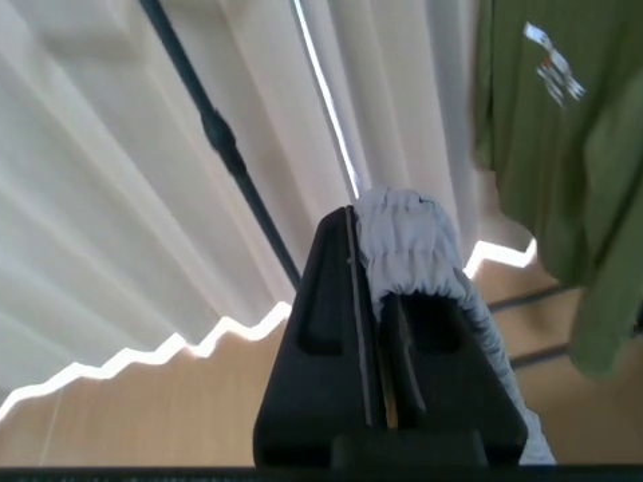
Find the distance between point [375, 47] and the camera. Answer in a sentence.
It's about 31.0 inches away.
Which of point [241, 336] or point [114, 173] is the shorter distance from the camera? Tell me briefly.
Point [114, 173], it seems.
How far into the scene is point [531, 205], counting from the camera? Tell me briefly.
Close to 32.3 inches.
